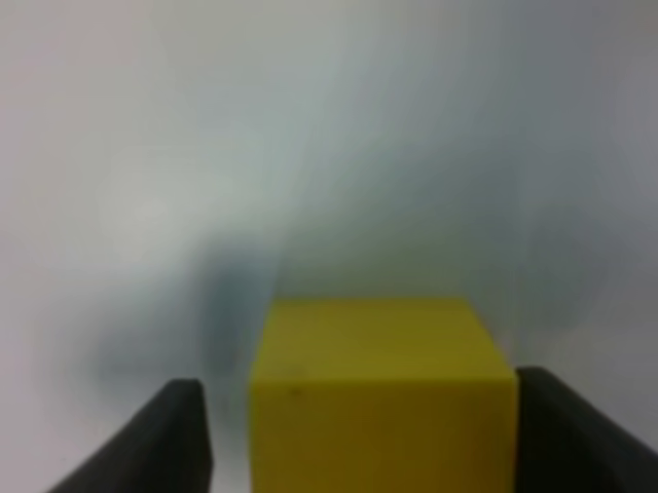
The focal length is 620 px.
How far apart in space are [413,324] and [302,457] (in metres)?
0.03

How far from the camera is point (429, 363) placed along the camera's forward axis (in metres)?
0.10

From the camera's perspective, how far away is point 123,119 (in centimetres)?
11.9

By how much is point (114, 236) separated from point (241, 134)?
0.105ft

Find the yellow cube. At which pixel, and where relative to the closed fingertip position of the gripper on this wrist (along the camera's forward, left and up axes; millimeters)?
(380,394), offset (-30, -5, 9)

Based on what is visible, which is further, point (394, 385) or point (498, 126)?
point (498, 126)

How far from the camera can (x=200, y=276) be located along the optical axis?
0.410ft

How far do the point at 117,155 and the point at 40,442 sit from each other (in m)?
0.06

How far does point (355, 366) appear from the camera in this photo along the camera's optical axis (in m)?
0.09

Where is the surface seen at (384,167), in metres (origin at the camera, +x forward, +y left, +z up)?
(0.120, -0.010, 0.015)

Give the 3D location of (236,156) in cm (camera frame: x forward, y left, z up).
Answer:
(12.0, 1.8, 1.7)

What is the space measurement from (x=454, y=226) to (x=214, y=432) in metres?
0.07

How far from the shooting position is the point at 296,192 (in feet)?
0.40

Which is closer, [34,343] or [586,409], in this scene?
[586,409]

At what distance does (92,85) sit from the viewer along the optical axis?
0.385 feet

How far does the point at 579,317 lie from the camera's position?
0.415ft

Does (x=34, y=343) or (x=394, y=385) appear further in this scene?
(x=34, y=343)

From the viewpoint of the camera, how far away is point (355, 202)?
0.12m
